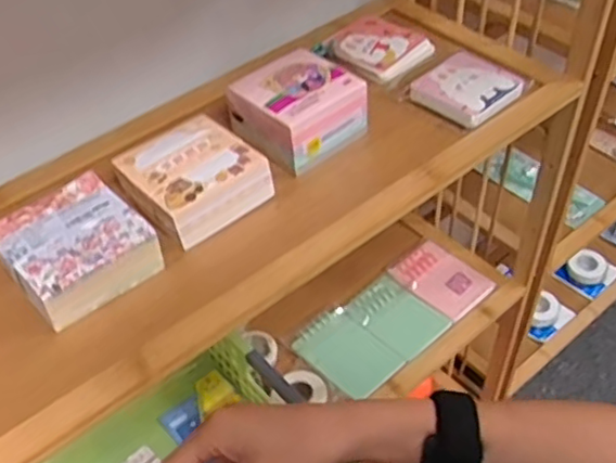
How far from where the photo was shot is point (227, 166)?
478 millimetres

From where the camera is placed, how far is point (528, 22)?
0.66 m

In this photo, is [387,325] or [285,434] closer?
[285,434]

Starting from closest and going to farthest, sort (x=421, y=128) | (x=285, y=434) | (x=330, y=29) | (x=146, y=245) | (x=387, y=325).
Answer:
(x=285, y=434)
(x=146, y=245)
(x=421, y=128)
(x=330, y=29)
(x=387, y=325)

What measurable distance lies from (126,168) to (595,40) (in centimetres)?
39.6

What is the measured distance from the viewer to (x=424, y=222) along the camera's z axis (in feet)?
2.85

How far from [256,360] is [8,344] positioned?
250 mm

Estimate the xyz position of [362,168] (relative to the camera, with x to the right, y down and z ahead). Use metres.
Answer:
(0.044, -0.050, 0.546)

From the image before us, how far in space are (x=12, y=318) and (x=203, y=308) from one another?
124 mm

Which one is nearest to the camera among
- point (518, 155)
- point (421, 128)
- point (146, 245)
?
point (146, 245)

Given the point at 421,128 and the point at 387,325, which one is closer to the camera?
the point at 421,128

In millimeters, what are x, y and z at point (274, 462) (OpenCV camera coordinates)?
(-19, 135, 389)

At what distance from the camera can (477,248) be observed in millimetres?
875

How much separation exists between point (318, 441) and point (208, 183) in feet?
0.62

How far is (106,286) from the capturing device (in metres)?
0.43

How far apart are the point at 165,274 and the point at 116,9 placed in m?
0.31

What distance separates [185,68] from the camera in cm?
68.4

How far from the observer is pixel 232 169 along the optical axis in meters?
0.48

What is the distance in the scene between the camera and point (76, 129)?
699mm

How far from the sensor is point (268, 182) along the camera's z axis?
1.634 feet

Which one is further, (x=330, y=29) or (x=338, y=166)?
(x=330, y=29)

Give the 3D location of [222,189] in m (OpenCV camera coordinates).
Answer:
(-0.058, -0.029, 0.470)

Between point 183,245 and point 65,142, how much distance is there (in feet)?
0.97
